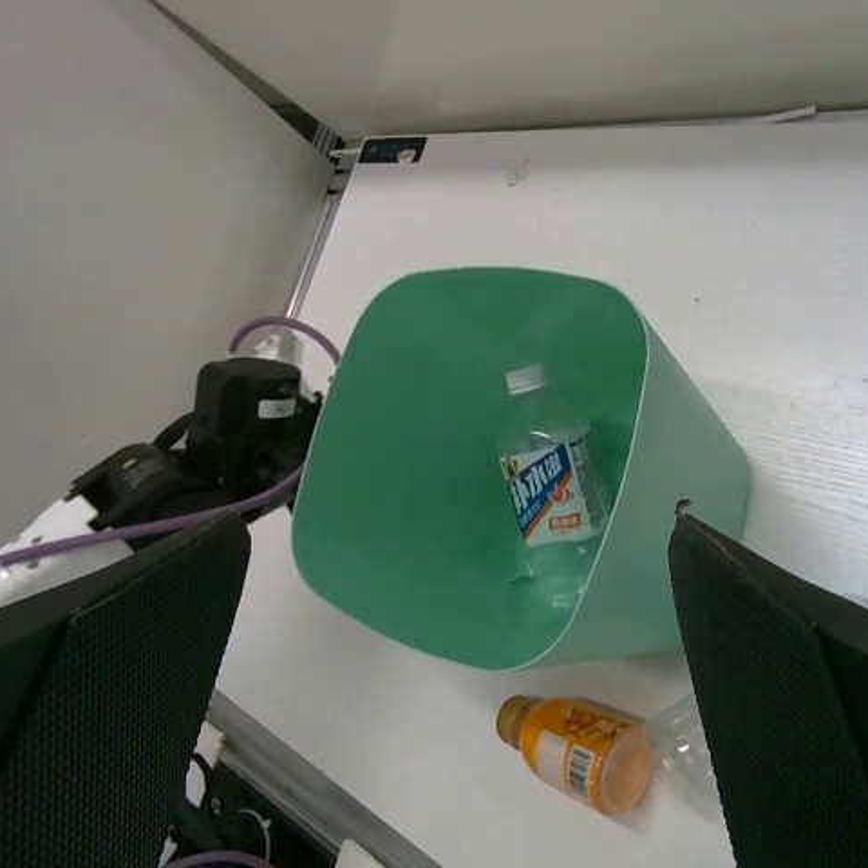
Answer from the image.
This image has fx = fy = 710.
width across the orange bottle:
2.5 inches
the orange bottle observed depth:
19.2 inches
